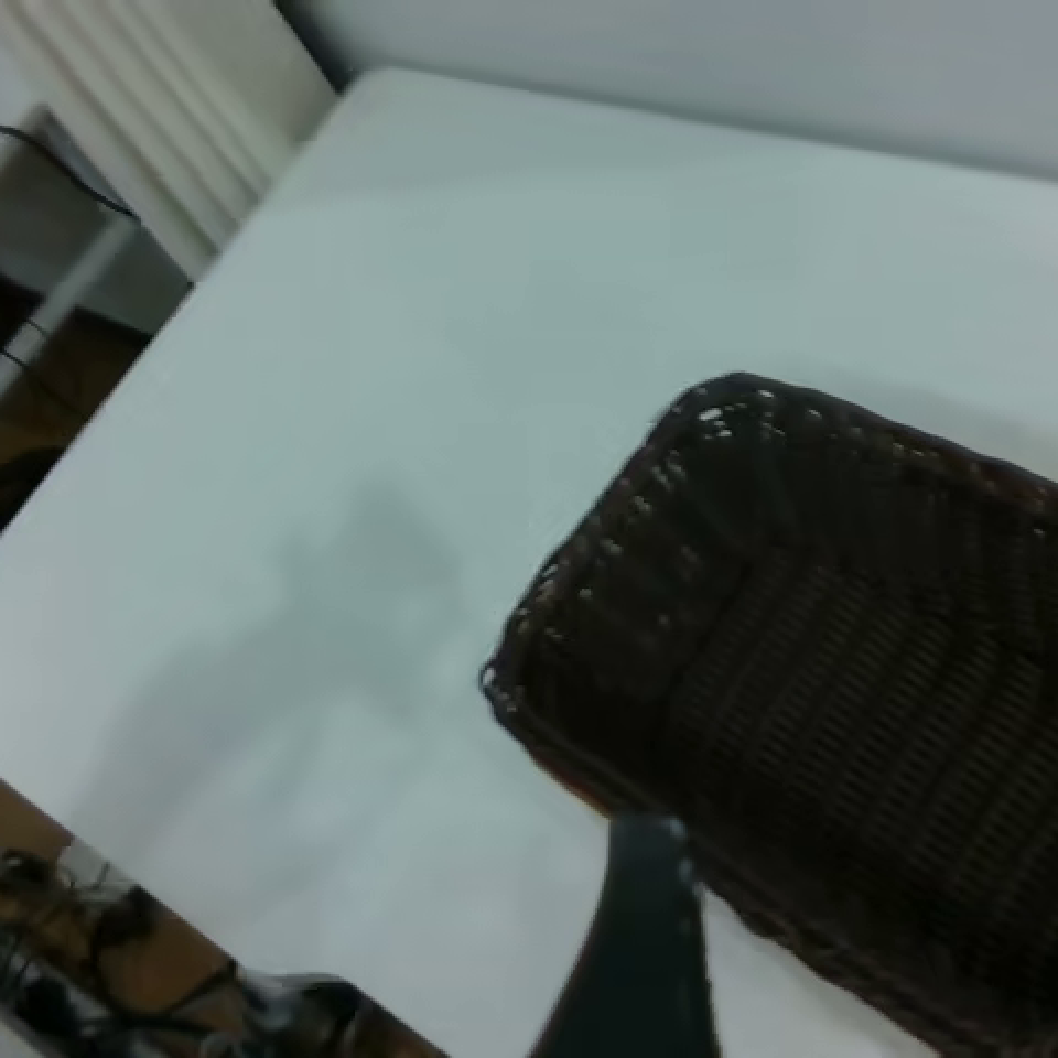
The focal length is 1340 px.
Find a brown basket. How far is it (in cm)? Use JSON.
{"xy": [918, 682], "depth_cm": 62.7}
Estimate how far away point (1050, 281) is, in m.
0.742
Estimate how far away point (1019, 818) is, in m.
0.579
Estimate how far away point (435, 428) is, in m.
0.860
